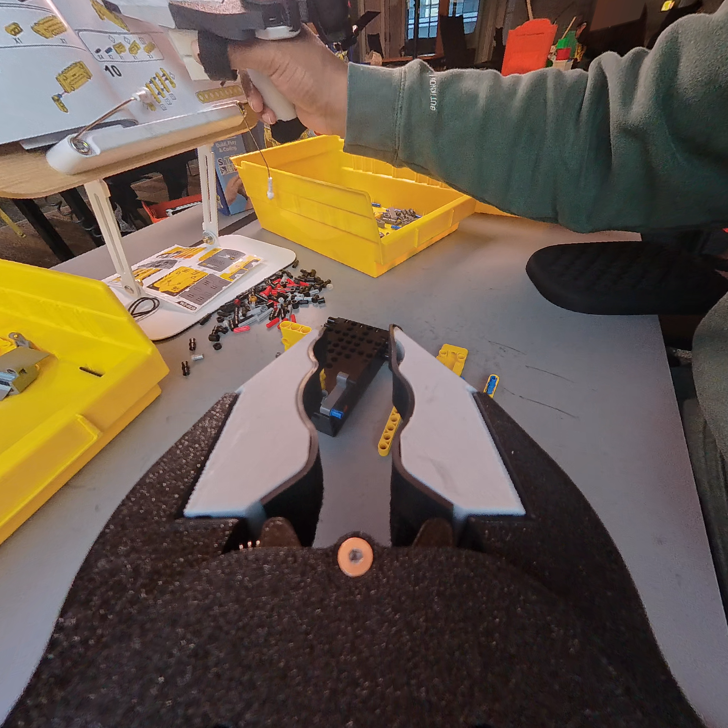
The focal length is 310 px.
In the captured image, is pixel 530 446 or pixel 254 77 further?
pixel 254 77

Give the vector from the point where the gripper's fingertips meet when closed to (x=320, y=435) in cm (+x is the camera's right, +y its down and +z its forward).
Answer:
(-3.3, 6.8, 7.9)

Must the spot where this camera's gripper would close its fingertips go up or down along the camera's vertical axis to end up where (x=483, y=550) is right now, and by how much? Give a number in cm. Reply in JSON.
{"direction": "down", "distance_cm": 5.0}

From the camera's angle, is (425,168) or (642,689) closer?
(642,689)

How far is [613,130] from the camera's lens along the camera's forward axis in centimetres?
26.2

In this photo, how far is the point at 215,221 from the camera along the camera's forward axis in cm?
42.6

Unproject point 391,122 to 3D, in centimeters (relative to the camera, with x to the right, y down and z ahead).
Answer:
(2.7, -23.4, 29.5)

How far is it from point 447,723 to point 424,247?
0.449 meters

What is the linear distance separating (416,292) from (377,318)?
0.066m

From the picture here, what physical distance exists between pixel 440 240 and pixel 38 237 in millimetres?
3251

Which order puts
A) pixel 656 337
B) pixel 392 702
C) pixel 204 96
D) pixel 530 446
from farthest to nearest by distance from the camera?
pixel 204 96
pixel 656 337
pixel 530 446
pixel 392 702

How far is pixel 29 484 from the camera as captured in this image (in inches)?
7.00

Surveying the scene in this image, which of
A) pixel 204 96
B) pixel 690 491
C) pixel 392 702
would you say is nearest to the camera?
pixel 392 702

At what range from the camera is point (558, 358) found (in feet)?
0.892

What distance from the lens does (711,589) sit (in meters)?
0.154

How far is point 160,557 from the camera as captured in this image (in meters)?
0.056

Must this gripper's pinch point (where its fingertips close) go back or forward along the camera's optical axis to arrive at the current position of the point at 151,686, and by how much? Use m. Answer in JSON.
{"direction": "back", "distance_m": 0.114}

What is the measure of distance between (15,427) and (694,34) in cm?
59.9

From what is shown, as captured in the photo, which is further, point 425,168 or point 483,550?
point 425,168

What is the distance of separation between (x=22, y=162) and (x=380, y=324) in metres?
0.288

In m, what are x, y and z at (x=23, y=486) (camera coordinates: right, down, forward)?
(-0.196, 0.071, 0.176)

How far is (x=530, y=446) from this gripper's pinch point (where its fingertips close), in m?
0.093

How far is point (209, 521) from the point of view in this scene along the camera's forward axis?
0.061m

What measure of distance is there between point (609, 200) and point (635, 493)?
0.900ft

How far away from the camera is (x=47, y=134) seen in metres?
0.206

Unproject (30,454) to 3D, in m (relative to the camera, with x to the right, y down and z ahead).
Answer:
(-0.191, 0.052, 0.176)

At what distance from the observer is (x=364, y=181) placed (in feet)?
1.783
